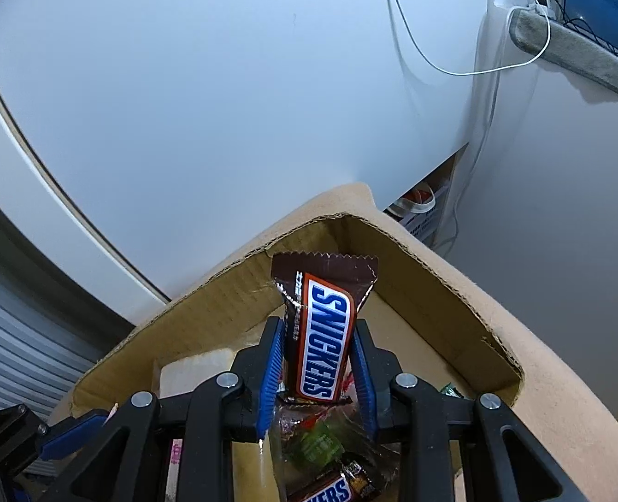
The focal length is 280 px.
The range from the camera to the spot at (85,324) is 33 centimetres.
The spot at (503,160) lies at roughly 48 centimetres from the camera.
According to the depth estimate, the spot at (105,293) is 19 centimetres from the camera.
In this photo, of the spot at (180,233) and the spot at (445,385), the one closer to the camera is the spot at (445,385).
